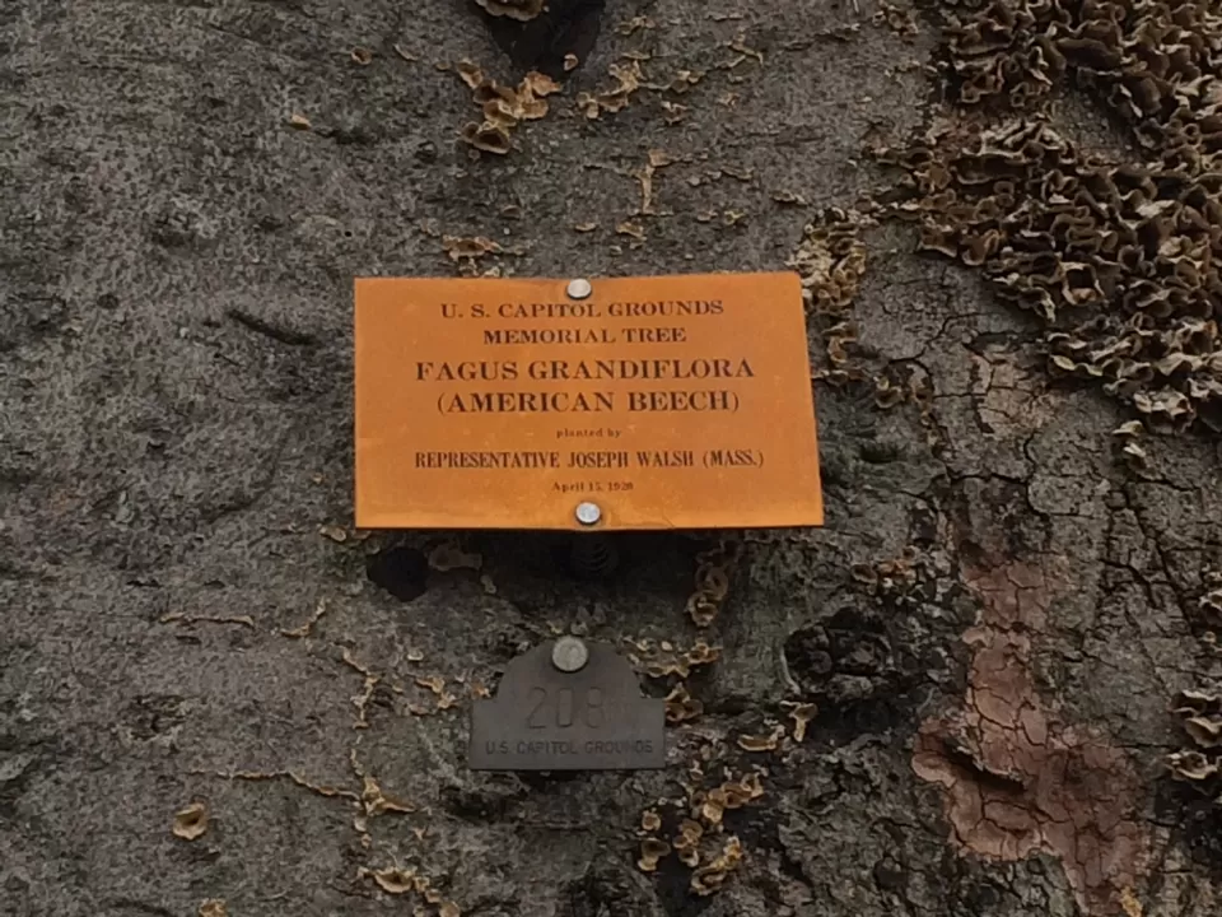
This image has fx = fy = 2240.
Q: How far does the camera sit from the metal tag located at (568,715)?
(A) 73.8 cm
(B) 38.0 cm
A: (A)
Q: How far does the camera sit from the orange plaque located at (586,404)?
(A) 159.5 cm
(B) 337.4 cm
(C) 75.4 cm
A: (C)
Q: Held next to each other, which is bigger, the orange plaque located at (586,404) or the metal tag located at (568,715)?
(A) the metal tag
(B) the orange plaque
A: (B)
